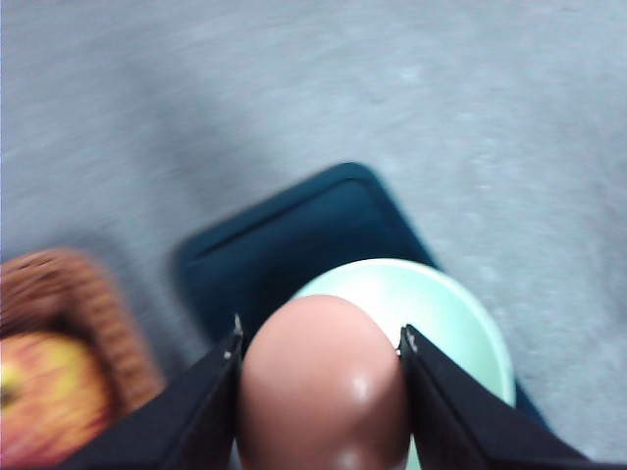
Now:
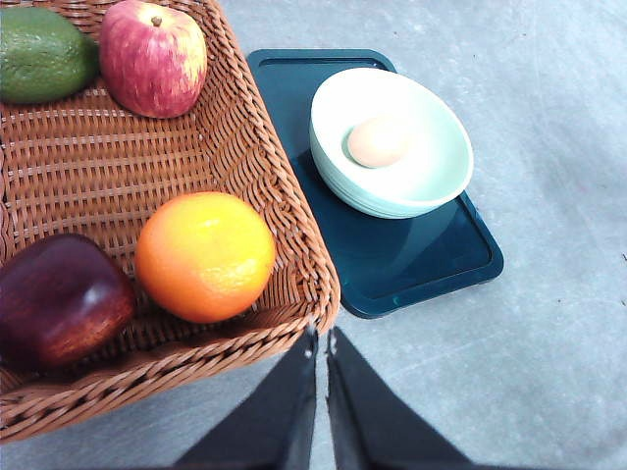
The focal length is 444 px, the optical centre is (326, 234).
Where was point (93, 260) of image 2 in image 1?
out of view
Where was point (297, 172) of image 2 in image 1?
hidden
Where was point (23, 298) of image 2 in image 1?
out of view
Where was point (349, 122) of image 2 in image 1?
hidden
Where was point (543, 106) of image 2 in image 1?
[607, 142]
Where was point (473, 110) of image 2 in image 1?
[504, 198]
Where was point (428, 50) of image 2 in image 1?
[426, 113]
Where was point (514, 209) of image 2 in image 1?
[582, 358]
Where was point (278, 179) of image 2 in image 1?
out of view
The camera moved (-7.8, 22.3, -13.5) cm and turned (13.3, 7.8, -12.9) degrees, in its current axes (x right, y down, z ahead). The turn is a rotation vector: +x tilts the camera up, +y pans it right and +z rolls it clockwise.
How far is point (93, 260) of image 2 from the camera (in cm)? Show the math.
In image 1: out of view, so can't triangulate
Depth by eye ≈ 21.8 cm
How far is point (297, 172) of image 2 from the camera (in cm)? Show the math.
In image 1: hidden, so can't triangulate
Depth by eye ≈ 37.5 cm
